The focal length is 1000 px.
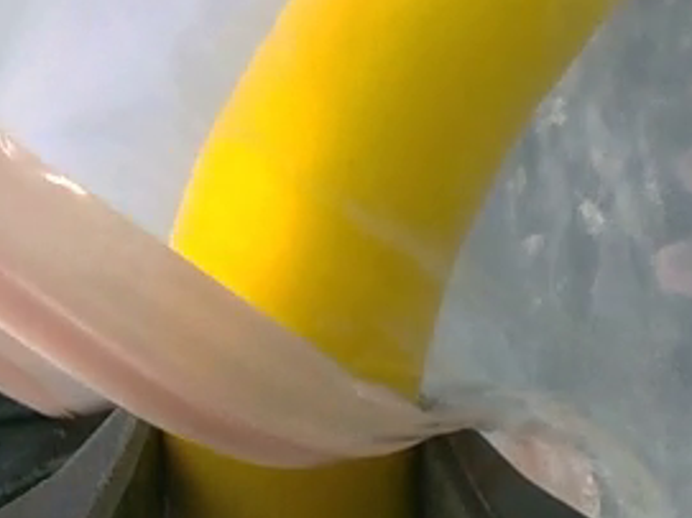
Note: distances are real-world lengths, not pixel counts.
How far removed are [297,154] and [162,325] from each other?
2.7 centimetres

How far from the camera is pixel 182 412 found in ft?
0.367

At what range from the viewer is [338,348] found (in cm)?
11.9

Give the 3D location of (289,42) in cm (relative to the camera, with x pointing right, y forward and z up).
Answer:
(-0.7, 12.5, 2.7)

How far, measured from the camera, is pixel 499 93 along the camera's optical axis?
0.412 feet

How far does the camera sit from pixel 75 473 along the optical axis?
10.8 centimetres

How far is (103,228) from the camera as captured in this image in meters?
0.107

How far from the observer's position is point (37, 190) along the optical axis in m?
0.104

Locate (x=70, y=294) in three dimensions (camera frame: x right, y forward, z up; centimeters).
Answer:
(-2.9, 10.3, -0.4)

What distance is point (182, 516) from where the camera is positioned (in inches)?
5.07

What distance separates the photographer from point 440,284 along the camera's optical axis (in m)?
0.126

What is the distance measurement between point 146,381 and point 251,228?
0.023 meters

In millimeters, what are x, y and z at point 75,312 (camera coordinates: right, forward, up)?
(-28, 104, -6)

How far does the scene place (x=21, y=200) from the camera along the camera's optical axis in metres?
0.102
